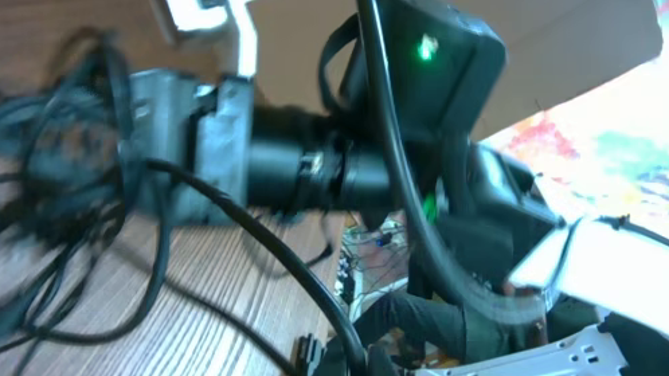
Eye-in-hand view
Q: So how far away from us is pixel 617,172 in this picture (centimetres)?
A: Approximately 223.5 cm.
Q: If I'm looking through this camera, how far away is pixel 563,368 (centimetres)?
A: About 36.1 cm.
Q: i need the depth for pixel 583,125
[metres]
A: 2.152 m, roughly.
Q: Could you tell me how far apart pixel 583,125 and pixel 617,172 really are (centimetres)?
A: Somewhere around 34.9 cm.
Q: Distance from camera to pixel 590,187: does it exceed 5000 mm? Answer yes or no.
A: No.
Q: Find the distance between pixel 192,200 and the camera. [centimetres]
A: About 18.4 cm from the camera.
